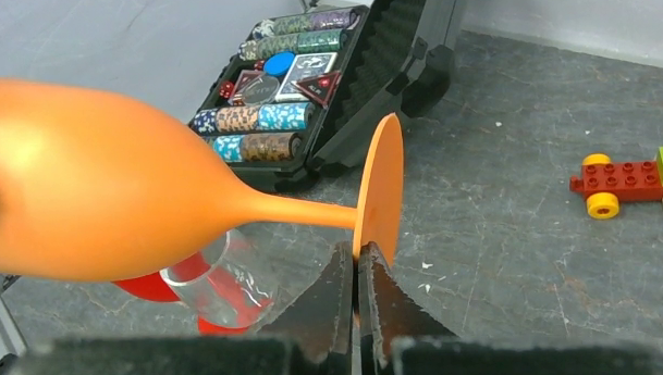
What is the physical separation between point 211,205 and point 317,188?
416mm

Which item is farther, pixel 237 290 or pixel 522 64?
pixel 522 64

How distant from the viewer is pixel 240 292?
0.368m

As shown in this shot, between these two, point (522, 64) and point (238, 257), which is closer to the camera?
point (238, 257)

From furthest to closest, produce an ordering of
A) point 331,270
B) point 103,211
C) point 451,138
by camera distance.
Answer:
point 451,138, point 103,211, point 331,270

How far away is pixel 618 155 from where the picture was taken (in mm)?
466

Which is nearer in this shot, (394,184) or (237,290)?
(394,184)

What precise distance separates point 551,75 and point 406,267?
0.312 m

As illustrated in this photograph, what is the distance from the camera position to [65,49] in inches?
28.02

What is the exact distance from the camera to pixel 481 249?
1.505 ft

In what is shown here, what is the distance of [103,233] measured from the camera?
168 millimetres

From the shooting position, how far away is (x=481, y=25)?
67.6 cm

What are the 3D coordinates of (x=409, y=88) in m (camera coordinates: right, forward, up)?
(0.067, 0.395, 0.083)

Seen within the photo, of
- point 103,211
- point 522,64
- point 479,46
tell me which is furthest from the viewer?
point 479,46

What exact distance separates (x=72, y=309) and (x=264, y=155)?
317 mm

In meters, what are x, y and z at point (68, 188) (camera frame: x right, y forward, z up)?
(-0.089, 0.164, 0.000)

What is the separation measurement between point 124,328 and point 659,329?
0.549 metres

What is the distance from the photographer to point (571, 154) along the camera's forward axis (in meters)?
0.489

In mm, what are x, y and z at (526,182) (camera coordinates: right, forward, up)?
(208, 487, 6)

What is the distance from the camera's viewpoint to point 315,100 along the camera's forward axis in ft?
1.981

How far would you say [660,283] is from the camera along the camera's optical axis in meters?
0.377

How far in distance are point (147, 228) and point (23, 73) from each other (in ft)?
2.156

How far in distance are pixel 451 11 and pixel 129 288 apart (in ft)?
1.254
